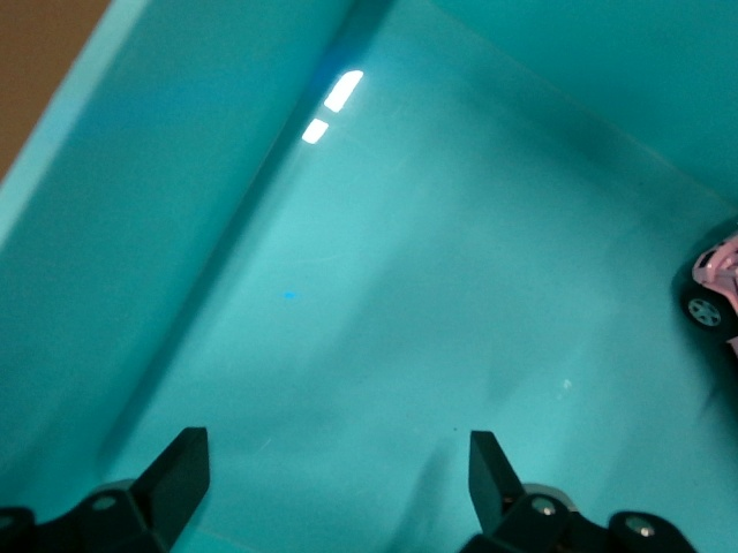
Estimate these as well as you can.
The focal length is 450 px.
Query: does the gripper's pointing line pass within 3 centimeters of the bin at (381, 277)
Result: no
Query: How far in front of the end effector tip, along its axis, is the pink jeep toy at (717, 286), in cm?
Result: 2.0 centimeters
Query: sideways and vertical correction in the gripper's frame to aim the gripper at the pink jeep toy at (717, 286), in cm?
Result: 15.1 centimeters to the right, 5.4 centimeters up
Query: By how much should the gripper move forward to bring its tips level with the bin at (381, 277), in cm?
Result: 2.4 centimeters
